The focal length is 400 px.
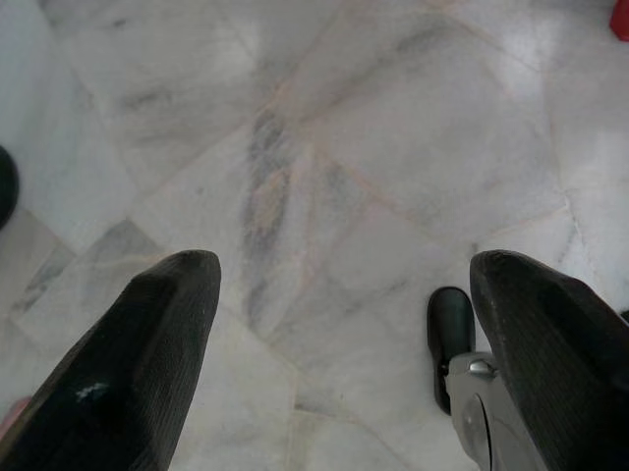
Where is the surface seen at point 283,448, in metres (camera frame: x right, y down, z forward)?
(-0.057, 0.348, 0.671)

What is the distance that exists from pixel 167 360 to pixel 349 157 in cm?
63.1

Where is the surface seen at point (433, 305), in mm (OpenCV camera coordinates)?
(180, 102, 623)

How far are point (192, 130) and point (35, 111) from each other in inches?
15.20

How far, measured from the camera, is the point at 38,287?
79.7 cm

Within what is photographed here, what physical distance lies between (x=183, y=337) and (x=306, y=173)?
62.5 centimetres

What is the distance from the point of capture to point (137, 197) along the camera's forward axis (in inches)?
29.72

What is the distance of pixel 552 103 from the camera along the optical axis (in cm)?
62.6

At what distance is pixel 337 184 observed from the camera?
26.50 inches

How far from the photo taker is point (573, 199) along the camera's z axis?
0.611 metres

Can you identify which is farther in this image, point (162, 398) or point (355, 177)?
point (355, 177)

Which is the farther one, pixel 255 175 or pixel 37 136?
pixel 37 136

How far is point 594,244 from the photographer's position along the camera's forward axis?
60.3cm

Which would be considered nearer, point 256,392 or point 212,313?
point 212,313

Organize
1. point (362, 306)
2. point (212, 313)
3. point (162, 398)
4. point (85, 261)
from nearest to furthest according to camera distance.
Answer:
point (162, 398)
point (212, 313)
point (362, 306)
point (85, 261)

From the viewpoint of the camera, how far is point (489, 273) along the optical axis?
92 millimetres

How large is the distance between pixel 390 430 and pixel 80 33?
3.224ft

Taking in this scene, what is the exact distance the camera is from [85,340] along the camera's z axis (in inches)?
2.43

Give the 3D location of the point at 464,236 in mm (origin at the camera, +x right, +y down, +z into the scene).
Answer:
(231, -5, 632)

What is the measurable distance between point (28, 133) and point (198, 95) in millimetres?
403

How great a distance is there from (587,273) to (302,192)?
459 mm

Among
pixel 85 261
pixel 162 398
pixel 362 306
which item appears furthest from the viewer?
pixel 85 261

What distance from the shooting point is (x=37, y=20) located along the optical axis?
858 millimetres
